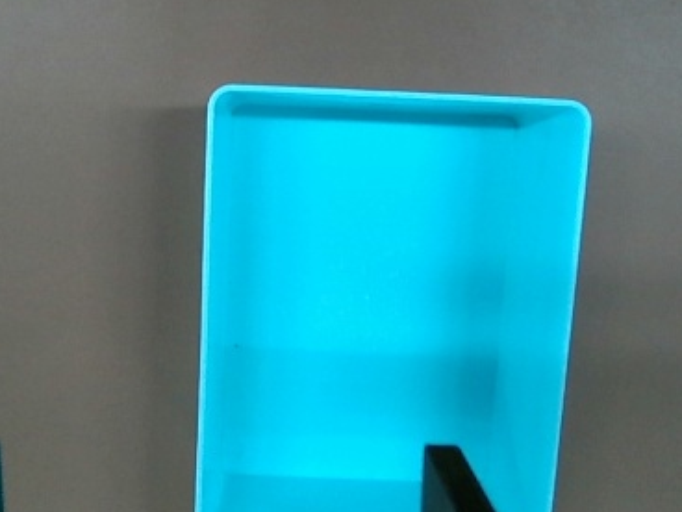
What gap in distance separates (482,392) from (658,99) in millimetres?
266

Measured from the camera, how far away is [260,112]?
0.536 metres

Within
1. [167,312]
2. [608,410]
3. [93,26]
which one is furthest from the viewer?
[608,410]

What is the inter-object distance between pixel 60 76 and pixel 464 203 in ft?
1.068

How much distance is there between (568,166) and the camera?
467mm

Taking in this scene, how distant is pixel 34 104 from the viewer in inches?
20.44

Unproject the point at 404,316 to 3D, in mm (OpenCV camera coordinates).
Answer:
(49, 46, 580)

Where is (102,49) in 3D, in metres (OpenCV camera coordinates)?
(-0.180, -0.156, 0.517)

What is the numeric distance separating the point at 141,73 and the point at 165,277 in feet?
0.521

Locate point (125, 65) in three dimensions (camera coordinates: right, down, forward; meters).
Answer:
(-0.164, -0.144, 0.521)

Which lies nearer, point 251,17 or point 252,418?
point 251,17

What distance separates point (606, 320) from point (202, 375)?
0.331m

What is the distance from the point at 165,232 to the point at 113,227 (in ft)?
0.133

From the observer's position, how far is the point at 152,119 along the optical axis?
53.1 centimetres

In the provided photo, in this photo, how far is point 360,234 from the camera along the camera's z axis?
0.565 meters

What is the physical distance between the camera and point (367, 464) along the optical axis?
600 mm

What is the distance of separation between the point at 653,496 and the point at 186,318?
1.346 feet

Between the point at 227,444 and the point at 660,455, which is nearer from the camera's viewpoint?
the point at 227,444

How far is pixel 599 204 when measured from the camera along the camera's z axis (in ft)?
1.913

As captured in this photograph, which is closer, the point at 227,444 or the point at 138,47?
the point at 138,47

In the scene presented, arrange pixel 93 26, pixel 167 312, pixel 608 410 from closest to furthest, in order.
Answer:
pixel 93 26
pixel 167 312
pixel 608 410

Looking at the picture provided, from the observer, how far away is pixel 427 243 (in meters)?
0.571

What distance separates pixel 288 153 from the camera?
547mm
